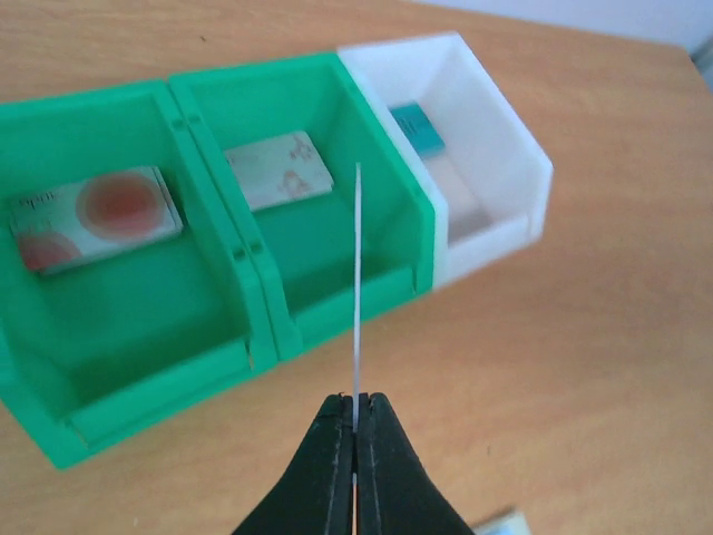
Please tell me the depth of point (225, 358) as seen from the camera. Answer: Approximately 24.2 centimetres
Looking at this photo, would you say point (685, 68) is nearer to the camera than point (54, 317)? (Y/N) Answer: N
Given point (124, 78) and point (711, 330), return the one closer to the camera. Answer: Point (124, 78)
Could you work out the distance between point (685, 68) and point (225, 358)? Answer: Approximately 74.5 centimetres
Camera-to-point (192, 84) range? Answer: Approximately 26.4 centimetres
